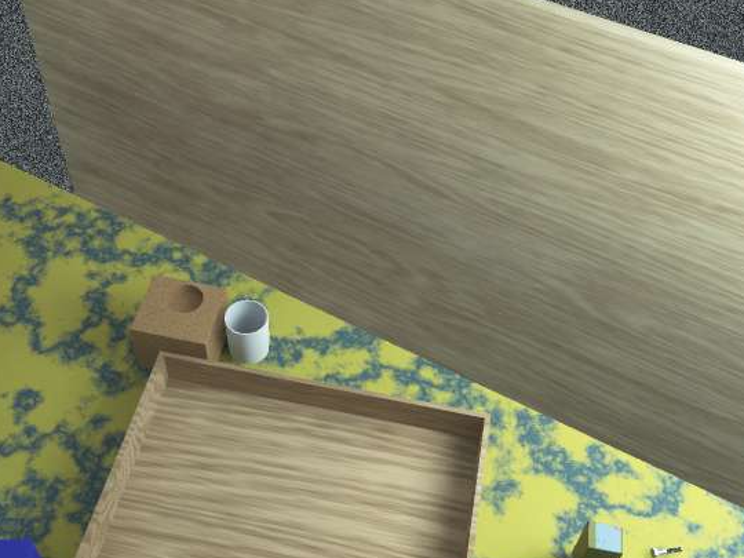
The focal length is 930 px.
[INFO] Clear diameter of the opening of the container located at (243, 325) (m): 0.050 m
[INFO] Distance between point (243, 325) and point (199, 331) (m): 0.092 m
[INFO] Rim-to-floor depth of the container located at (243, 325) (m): 0.060 m
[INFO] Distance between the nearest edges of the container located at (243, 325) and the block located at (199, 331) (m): 0.006 m
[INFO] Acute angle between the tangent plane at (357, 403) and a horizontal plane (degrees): 90 degrees
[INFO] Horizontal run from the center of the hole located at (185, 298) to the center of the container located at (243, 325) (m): 0.077 m
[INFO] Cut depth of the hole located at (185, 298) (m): 0.014 m
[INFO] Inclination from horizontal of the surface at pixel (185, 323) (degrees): 0 degrees
